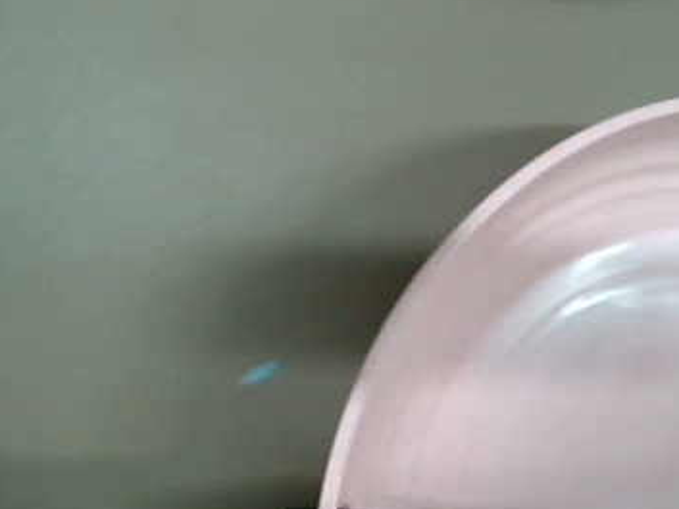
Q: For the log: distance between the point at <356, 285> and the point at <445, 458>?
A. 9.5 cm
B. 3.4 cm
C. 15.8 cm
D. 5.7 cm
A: D. 5.7 cm
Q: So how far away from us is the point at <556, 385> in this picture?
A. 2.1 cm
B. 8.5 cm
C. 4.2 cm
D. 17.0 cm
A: D. 17.0 cm
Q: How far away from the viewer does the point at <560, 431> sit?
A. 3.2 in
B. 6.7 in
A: B. 6.7 in
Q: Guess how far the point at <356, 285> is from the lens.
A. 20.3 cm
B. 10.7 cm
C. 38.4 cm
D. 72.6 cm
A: A. 20.3 cm
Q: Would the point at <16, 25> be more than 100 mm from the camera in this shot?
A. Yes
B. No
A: A. Yes
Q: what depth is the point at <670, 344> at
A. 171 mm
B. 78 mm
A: A. 171 mm
